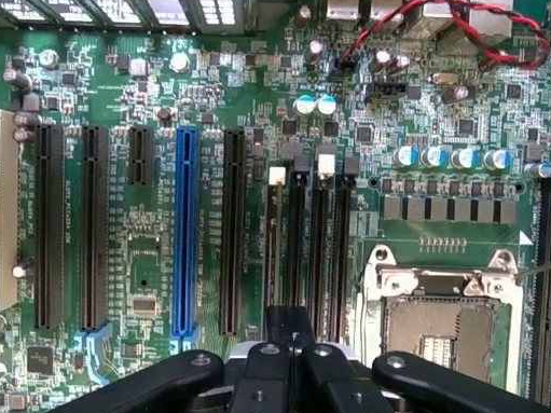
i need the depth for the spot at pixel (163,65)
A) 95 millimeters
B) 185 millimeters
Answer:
B
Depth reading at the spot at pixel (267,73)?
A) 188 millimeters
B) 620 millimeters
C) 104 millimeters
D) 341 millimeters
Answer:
A
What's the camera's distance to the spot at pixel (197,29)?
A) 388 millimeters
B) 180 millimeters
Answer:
B
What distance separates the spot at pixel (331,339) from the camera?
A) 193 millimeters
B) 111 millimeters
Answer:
A
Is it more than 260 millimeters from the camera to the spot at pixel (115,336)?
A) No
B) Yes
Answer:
A
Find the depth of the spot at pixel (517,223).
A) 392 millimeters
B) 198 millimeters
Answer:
B
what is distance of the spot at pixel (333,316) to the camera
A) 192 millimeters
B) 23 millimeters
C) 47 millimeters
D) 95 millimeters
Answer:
A
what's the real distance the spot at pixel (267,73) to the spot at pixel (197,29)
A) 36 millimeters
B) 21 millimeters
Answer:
A
